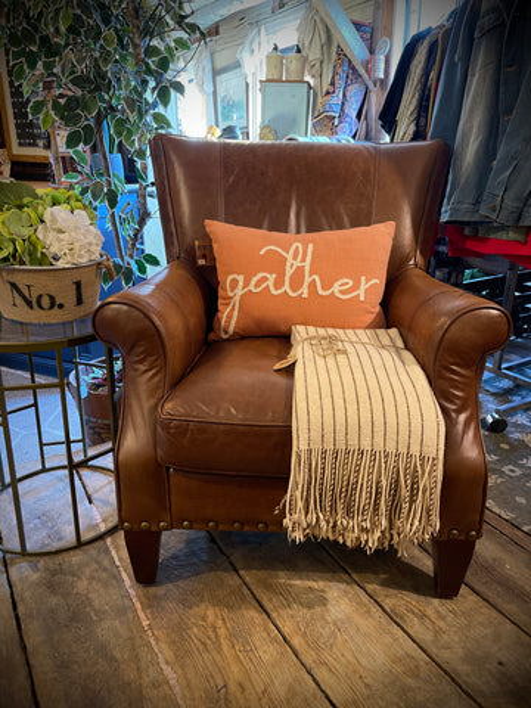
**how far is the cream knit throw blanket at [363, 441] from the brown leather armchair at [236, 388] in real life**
Around 0.26 metres, point to point.

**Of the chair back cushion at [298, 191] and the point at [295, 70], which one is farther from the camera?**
The point at [295, 70] lies farther out.

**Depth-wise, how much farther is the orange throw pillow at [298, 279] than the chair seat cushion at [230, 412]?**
About 0.26 metres further away.

